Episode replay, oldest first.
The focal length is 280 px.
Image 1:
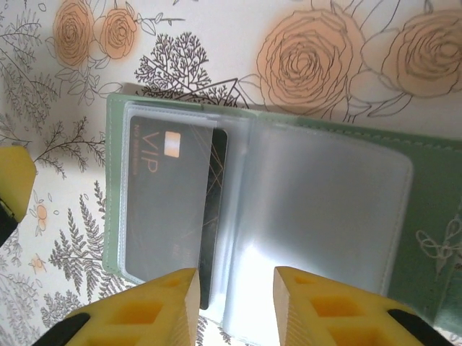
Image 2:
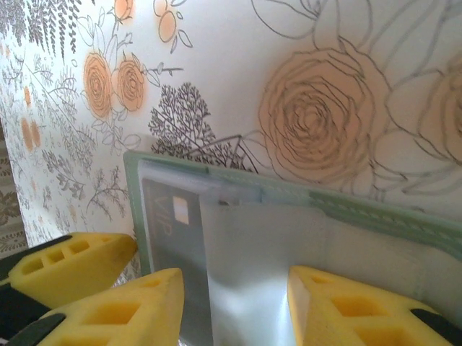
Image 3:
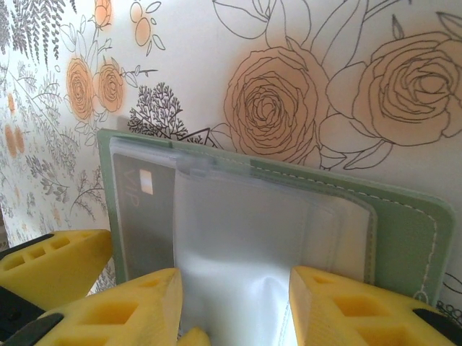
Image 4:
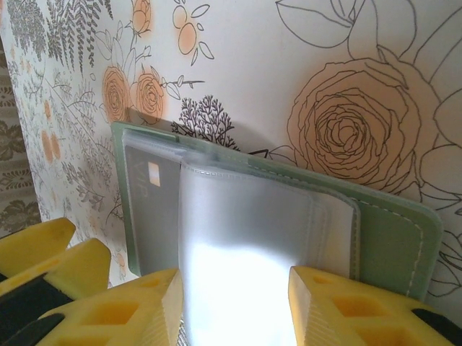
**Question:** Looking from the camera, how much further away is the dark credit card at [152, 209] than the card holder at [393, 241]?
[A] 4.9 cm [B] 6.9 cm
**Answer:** [B] 6.9 cm

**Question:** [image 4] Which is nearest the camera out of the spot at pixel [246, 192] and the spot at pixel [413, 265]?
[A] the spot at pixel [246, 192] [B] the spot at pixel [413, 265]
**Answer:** [B] the spot at pixel [413, 265]

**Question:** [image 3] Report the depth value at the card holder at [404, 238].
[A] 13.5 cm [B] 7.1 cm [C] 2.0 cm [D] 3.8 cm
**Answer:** [B] 7.1 cm

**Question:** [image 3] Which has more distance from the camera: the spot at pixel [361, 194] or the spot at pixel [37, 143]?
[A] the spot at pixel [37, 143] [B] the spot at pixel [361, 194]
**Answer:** [A] the spot at pixel [37, 143]

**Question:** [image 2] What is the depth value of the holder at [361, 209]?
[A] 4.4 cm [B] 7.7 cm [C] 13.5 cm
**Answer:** [B] 7.7 cm

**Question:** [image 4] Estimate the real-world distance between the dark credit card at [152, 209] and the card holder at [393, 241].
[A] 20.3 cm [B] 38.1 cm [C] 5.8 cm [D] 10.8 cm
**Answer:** [D] 10.8 cm

